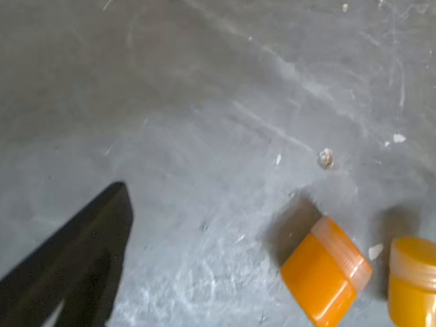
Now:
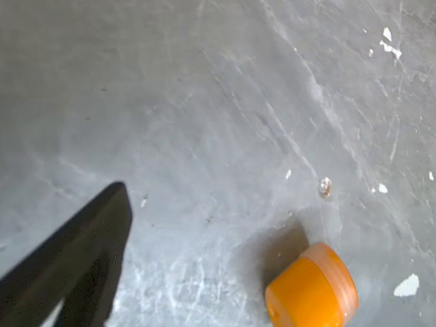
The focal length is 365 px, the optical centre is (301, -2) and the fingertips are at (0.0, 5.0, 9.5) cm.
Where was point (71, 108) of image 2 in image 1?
[30, 174]
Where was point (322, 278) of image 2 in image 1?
[325, 254]
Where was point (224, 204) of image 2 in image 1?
[214, 207]
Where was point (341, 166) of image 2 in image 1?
[340, 132]
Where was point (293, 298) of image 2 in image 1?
[297, 279]
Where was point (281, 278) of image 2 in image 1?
[292, 258]
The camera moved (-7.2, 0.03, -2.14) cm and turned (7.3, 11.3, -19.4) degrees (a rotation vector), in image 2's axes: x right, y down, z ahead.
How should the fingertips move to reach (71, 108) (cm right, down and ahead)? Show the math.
Same point in image 1: (30, 174)
Lens distortion: small
Without the rotation = (30, 174) rotated by (-7.3, -11.3, 19.4) degrees = (-197, 135)
Shift in x = -197 - 71 = -268 px
Pixels from centre = -197 - 301 = -498 px
Depth = (focal length * move right - pixels from centre * move ahead) / shift = (365 * (-7.2) - (-498) * (-2.14)) / (-268) = (-2628 - 1065.72) / (-268) = -3693.72 / (-268) = 13.8 cm
Right of the camera: about -8.8 cm
Down from the camera: about 3.9 cm
Offset = (right, down, depth) - fingertips = (-8.8, 3.9, 13.8) - (0.0, 5.0, 9.5) = (-8.8, -1.1, 4.3) cm
Would closing now pinch that exact spot? no
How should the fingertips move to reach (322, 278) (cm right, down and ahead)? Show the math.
Same point in image 1: (325, 254)
Lens distortion: small
Without the rotation = (325, 254) rotated by (-7.3, -11.3, 19.4) degrees = (145, 319)
Shift in x = 145 - 322 = -177 px
Pixels from centre = 145 - 301 = -156 px
Depth = (focal length * move right - pixels from centre * move ahead) / shift = (365 * (-7.2) - (-156) * (-2.14)) / (-177) = (-2628 - 333.84) / (-177) = -2961.84 / (-177) = 16.7 cm
Right of the camera: about 0.9 cm
Down from the camera: about 12.0 cm
Offset = (right, down, depth) - fingertips = (0.9, 12.0, 16.7) - (0.0, 5.0, 9.5) = (0.9, 7.0, 7.2) cm
Would closing now pinch that exact spot? no
